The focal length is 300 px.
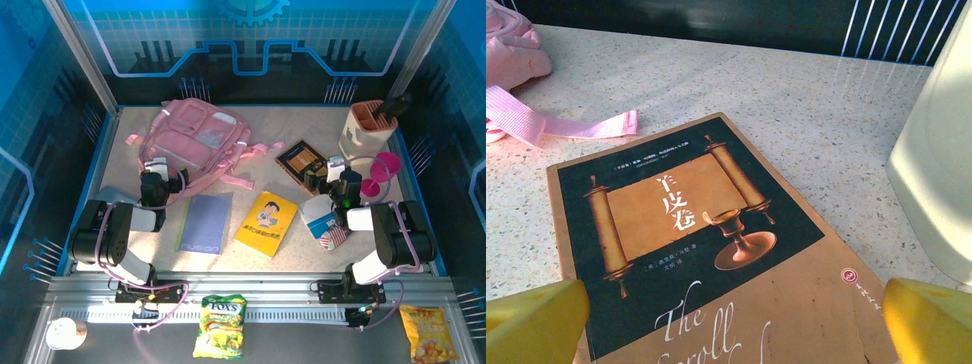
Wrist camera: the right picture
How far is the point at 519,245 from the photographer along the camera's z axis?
191 millimetres

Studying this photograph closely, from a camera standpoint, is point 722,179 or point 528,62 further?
point 528,62

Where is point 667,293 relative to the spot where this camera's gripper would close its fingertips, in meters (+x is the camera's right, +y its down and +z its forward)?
(-0.034, 0.023, 0.064)

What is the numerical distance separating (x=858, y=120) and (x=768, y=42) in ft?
0.68

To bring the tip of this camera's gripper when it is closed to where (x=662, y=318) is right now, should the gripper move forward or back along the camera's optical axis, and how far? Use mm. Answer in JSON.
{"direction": "forward", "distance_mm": 55}

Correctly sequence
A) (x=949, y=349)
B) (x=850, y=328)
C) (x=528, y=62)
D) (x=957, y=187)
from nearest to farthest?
(x=949, y=349) → (x=850, y=328) → (x=957, y=187) → (x=528, y=62)

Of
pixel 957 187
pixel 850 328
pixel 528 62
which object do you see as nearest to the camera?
pixel 850 328

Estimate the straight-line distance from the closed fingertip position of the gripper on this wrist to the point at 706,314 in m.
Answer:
0.06

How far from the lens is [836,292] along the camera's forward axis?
0.483ft

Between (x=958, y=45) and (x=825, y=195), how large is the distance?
0.12 meters

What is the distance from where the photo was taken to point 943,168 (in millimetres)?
175

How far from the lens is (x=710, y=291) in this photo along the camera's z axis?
0.16 m

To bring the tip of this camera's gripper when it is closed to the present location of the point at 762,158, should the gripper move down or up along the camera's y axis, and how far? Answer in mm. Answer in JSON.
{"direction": "up", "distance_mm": 54}

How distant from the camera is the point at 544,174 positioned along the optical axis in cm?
23.3

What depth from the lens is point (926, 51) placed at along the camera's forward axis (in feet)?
1.27

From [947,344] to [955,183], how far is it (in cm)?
13.2

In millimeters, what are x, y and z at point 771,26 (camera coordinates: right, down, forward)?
(56, -219, 406)

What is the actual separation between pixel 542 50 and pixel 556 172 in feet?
0.62

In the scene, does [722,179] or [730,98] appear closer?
[722,179]

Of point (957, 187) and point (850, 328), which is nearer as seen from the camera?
point (850, 328)

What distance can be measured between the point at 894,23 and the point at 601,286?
436 millimetres

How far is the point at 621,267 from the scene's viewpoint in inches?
6.58

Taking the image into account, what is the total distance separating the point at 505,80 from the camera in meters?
0.28

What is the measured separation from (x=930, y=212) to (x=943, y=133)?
5.0cm

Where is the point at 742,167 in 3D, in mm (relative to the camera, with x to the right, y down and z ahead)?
(9, -13, 213)

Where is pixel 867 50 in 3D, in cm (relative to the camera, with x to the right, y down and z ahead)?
(18.7, -18.4, 40.2)

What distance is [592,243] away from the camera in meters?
0.18
